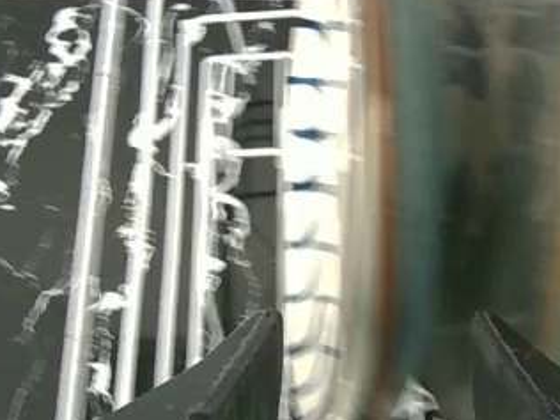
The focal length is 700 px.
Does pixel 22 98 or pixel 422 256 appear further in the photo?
pixel 22 98

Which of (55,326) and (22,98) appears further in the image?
(22,98)

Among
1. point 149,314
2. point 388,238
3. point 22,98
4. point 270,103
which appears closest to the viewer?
point 388,238

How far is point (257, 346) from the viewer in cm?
12.3

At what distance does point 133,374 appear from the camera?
0.356 meters

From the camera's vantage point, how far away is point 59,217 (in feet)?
1.314

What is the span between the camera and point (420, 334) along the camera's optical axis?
0.541 feet

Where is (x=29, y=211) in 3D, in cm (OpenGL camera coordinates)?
(-13.6, -0.1, -40.5)

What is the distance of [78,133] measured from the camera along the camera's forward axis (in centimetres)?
42.3

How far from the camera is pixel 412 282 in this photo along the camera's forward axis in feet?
0.517

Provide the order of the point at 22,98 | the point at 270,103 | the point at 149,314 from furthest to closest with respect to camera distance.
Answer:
1. the point at 22,98
2. the point at 270,103
3. the point at 149,314

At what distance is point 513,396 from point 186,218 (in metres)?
0.303

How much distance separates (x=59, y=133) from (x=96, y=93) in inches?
1.26

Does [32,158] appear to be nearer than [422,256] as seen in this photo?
No

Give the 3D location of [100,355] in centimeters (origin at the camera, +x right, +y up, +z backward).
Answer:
(-9.0, -7.4, -36.4)

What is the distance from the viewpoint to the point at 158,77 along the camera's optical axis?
0.431m

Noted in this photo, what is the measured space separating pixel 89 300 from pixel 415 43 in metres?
0.265

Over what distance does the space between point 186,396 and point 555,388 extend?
0.052 meters

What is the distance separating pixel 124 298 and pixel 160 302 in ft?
0.062

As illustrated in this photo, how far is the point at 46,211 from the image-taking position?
404mm

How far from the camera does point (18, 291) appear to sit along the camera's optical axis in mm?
386

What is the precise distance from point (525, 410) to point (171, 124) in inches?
13.71

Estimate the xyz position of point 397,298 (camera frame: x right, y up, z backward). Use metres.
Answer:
(0.027, -0.020, -0.158)
